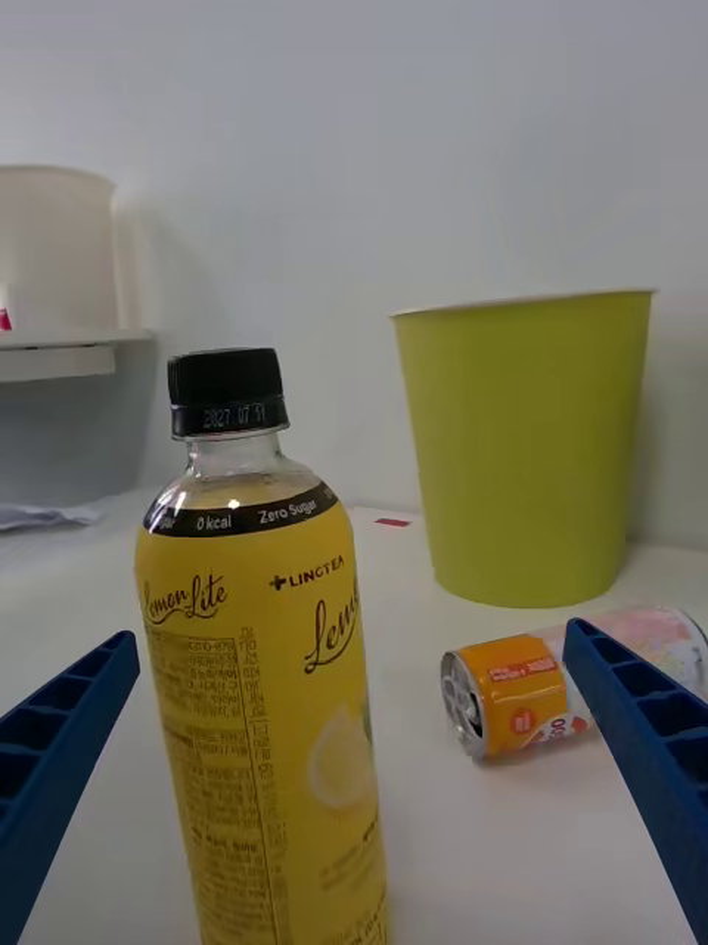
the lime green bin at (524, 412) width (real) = 166 mm
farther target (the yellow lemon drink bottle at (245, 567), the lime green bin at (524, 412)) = The lime green bin
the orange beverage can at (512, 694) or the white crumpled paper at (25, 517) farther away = The white crumpled paper
